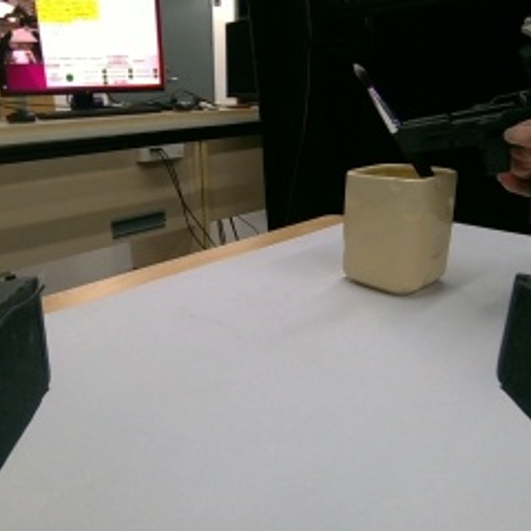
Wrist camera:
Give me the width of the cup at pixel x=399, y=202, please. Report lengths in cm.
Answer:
~9.7cm
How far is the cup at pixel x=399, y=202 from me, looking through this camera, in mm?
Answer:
~419mm
